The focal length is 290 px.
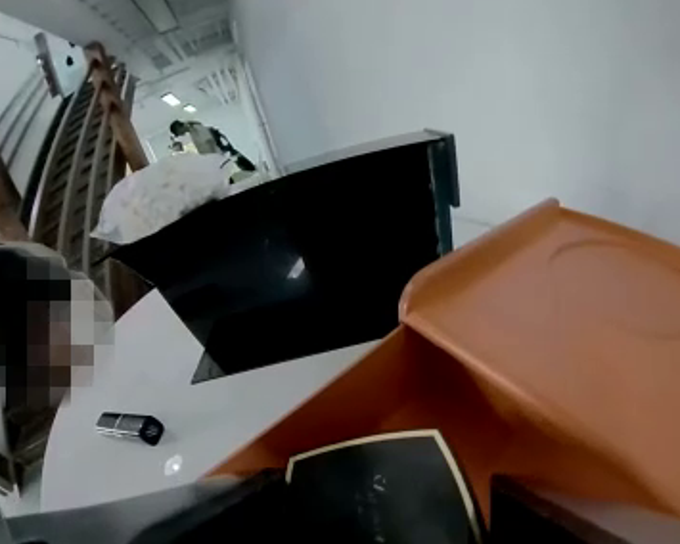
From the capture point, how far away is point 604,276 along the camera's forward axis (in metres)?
0.107

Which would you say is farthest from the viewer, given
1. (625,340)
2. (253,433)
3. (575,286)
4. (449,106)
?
(449,106)

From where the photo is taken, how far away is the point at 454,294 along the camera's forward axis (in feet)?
0.409

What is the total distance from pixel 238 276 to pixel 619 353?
0.215 meters

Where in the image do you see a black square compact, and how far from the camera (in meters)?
(382, 531), 0.076 meters

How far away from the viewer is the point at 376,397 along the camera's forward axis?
0.130m

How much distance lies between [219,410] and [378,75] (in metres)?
0.597

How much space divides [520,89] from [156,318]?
1.684 feet

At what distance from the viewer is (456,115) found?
36.5cm

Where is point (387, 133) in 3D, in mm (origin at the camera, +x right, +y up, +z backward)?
(89, 282, -579)

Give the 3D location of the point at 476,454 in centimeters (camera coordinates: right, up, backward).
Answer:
(6.4, -8.6, -11.1)

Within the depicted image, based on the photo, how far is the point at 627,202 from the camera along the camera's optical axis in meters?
0.179

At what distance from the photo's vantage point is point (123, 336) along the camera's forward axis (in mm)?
375

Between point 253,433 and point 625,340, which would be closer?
point 625,340

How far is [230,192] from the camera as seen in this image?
16.3 centimetres

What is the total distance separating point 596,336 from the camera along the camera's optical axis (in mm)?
84

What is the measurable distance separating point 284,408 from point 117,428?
0.494 ft

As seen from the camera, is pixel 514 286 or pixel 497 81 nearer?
pixel 514 286
